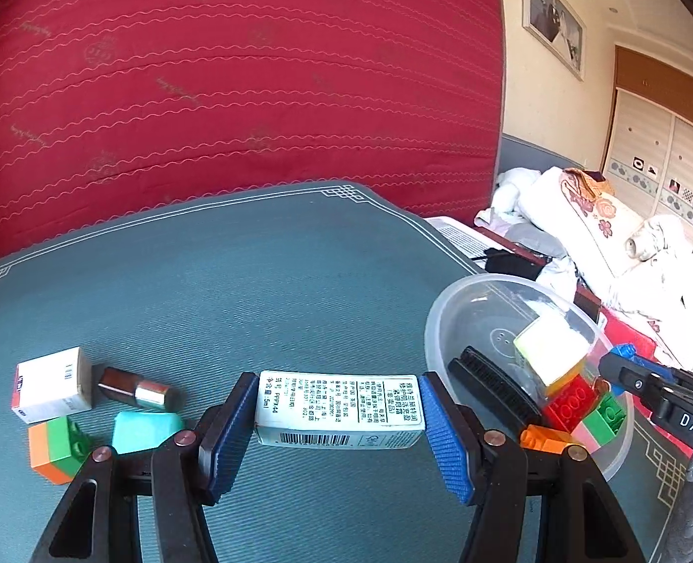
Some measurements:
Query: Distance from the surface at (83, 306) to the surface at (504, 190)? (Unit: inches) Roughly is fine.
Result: approximately 53 inches
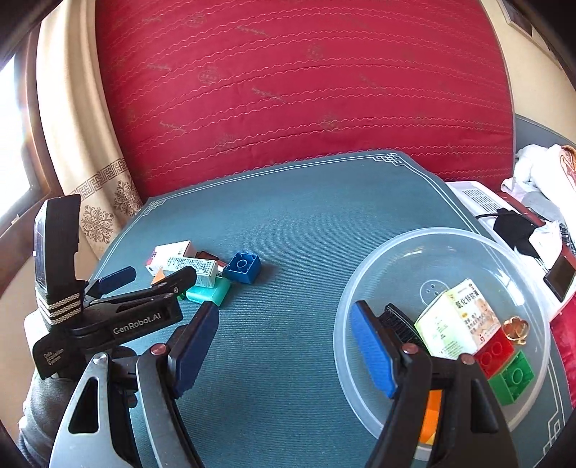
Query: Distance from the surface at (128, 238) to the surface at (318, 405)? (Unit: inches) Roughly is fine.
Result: approximately 21 inches
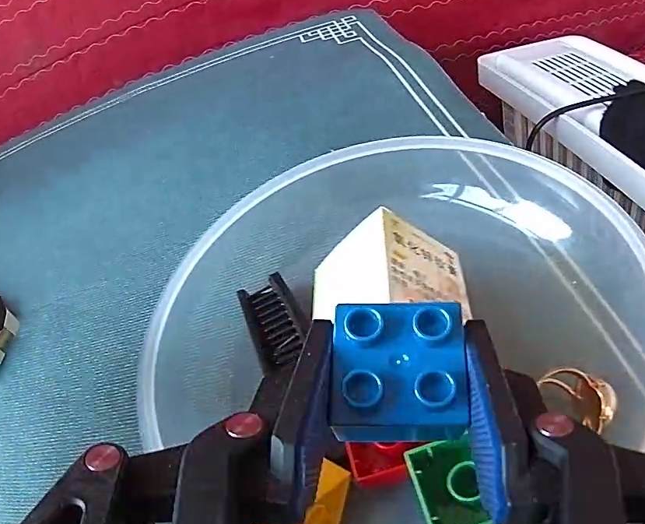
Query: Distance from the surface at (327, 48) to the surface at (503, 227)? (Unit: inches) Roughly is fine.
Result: approximately 13 inches
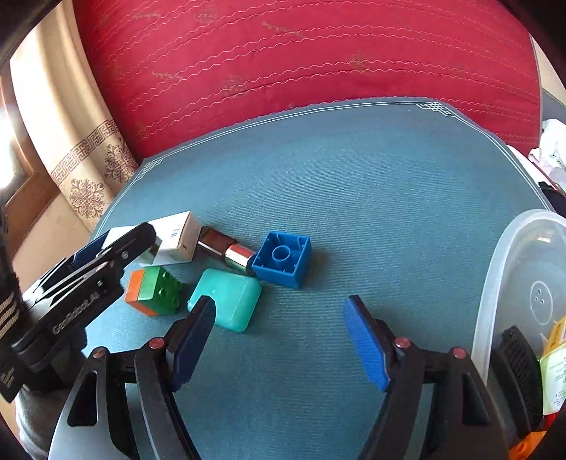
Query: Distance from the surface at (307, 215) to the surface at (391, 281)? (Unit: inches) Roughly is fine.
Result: approximately 4 inches
